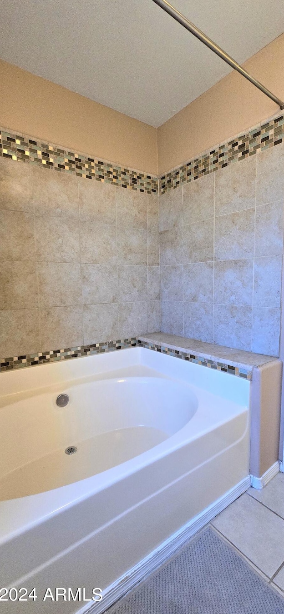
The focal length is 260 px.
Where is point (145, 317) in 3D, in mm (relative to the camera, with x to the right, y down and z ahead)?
(31, 93, 2265)

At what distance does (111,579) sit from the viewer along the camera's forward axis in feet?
2.95

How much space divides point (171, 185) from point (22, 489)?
2.30 m

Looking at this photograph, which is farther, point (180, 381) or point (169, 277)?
point (169, 277)

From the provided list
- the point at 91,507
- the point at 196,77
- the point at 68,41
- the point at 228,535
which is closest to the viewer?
the point at 91,507

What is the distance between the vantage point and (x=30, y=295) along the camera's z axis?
1.67m

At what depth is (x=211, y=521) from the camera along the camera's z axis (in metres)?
1.20

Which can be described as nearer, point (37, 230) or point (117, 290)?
point (37, 230)

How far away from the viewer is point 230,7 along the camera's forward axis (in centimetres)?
128

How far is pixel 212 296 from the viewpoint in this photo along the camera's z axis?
1869 millimetres

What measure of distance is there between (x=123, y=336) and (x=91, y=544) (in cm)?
142

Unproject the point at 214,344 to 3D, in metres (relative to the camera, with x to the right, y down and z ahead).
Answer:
(0.53, 0.28, 1.87)

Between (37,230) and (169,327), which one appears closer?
(37,230)

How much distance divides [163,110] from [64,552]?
8.67ft

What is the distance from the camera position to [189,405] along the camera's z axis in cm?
153

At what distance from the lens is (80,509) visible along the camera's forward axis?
802 millimetres

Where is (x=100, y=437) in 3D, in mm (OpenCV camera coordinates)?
(-274, 874, 1701)

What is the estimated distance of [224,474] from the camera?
1.25 metres

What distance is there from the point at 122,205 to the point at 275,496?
2132 millimetres

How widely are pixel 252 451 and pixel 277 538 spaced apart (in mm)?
354

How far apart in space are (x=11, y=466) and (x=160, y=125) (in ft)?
8.94

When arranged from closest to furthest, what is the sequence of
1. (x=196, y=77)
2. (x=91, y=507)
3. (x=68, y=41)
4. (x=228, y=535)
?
(x=91, y=507) < (x=228, y=535) < (x=68, y=41) < (x=196, y=77)

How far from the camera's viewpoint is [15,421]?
1454 mm
